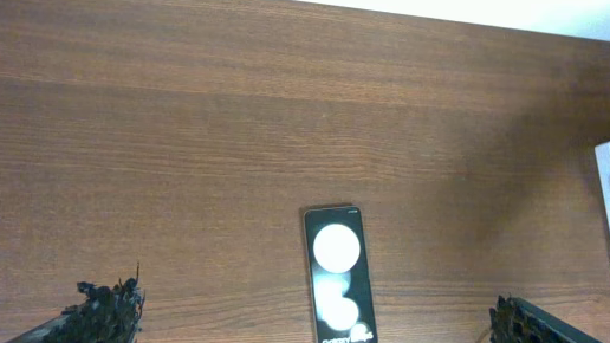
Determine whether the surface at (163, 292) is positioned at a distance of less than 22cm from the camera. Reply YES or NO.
NO

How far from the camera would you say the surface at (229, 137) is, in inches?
Approx. 18.6in

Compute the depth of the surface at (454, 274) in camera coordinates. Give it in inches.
Approx. 18.8in

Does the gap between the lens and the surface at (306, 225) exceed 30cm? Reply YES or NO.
YES

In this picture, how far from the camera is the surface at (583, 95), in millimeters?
Approx. 596mm

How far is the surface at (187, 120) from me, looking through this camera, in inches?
Approx. 18.5in

